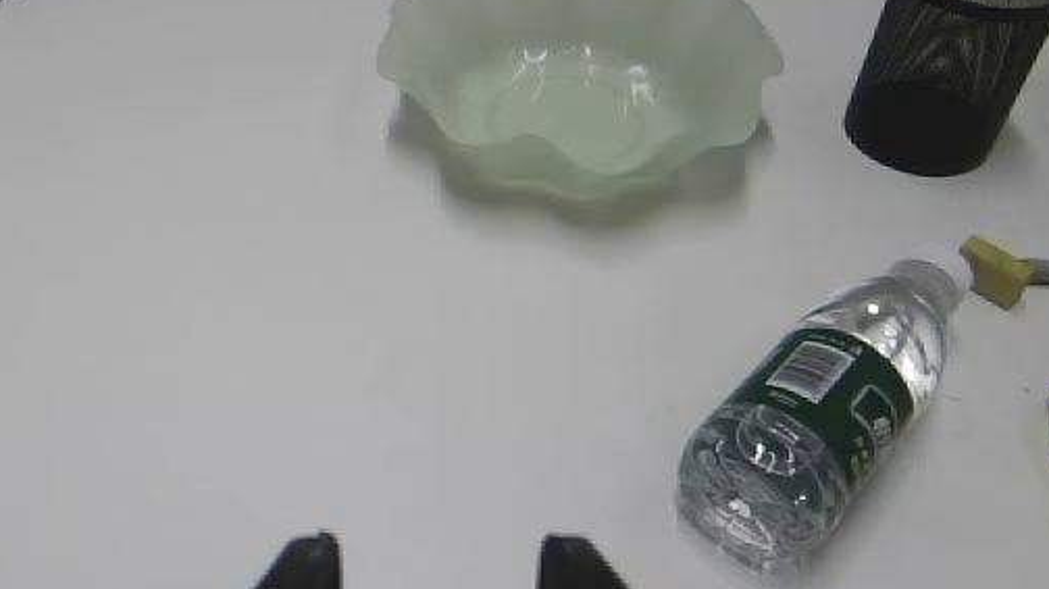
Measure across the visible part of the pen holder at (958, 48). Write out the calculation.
Physical size ≈ 7.7 cm
Edges: (881, 14), (1021, 87)
Size in the image = √((1021 − 881)² + (87 − 14)²) = 158 px
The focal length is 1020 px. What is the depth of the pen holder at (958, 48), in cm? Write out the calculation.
Depth = focal length × physical size ÷ size in the image = 1020 × 7.7 ÷ 158 = 49.7 cm
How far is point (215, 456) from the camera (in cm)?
43.3
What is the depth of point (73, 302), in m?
0.498
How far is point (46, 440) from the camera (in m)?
0.440
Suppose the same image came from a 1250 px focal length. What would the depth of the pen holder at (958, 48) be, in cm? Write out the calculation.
Depth = focal length × physical size ÷ size in the image = 1250 × 7.7 ÷ 158 = 60.9 cm
